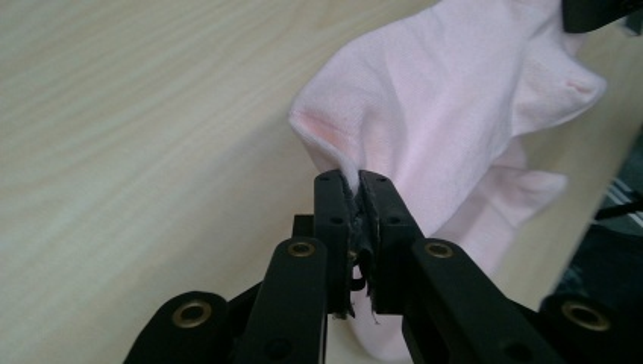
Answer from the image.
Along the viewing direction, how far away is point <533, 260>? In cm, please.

21.5

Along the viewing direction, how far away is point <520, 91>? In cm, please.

15.6

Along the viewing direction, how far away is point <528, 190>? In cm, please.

22.0

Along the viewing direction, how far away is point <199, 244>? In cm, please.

17.7

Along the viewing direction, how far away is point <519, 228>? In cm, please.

22.1

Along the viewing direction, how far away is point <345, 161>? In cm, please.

10.9

